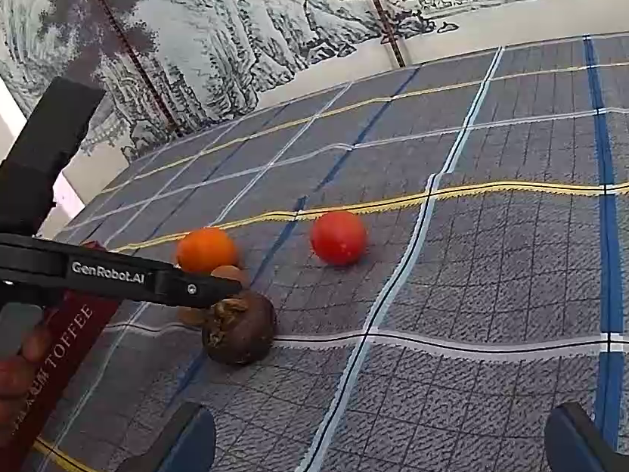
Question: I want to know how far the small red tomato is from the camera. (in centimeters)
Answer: 25.0 cm

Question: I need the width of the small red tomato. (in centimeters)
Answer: 3.1 cm

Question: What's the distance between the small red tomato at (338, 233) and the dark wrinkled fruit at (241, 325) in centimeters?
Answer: 7.2 cm

